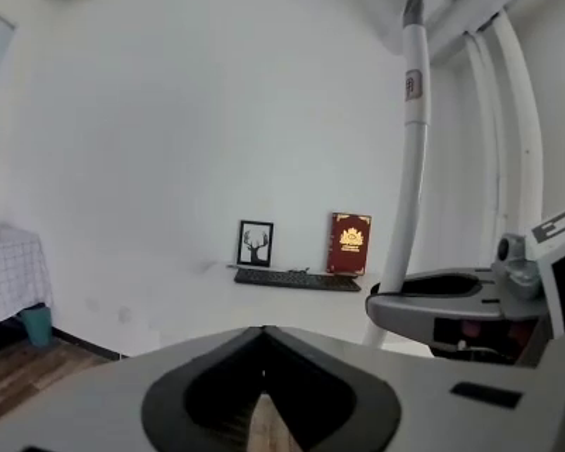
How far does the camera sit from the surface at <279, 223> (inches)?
37.7in
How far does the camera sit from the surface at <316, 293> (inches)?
26.8in
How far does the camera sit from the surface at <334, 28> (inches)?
35.6in
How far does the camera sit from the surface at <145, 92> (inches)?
33.9in
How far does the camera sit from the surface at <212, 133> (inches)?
35.6in
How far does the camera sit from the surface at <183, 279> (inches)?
37.1in
